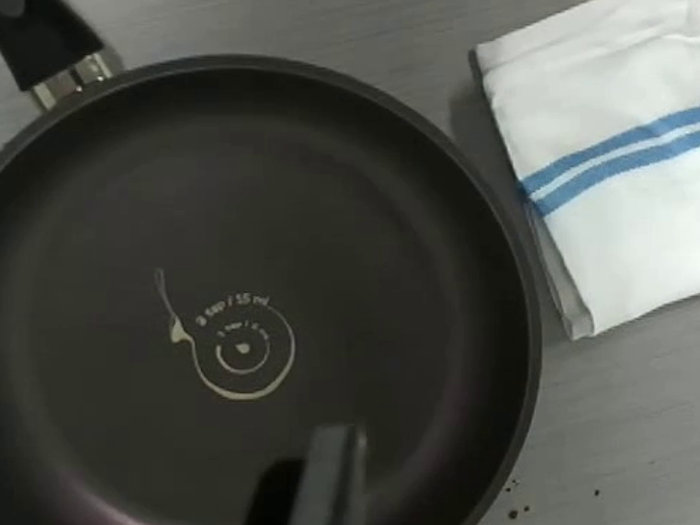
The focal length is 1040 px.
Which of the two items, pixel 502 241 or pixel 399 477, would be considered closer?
pixel 502 241

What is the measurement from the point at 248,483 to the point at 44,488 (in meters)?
0.109

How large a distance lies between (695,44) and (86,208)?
334mm

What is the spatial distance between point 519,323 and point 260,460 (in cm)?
16.9

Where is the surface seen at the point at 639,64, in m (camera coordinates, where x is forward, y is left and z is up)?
(0.559, -0.157, 0.107)

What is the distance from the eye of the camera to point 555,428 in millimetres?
617

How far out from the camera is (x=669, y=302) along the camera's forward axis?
591mm

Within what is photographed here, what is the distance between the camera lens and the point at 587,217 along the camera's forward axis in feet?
1.867

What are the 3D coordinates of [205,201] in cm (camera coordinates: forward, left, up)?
(56.2, 7.5, 3.1)

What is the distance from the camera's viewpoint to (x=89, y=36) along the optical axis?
0.499m

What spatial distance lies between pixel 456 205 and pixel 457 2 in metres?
0.109

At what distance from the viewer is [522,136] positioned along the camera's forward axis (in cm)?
56.1

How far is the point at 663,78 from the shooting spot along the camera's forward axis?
560mm

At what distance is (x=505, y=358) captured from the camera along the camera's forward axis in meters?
0.565

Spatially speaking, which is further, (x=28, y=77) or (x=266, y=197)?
(x=266, y=197)

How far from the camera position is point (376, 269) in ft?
1.897

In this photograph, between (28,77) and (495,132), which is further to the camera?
(495,132)

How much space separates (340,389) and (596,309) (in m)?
0.152

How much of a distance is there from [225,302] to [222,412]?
6.4 centimetres

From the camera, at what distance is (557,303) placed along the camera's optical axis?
1.936 feet

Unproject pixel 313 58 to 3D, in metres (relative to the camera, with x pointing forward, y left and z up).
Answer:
(0.563, 0.018, 0.107)
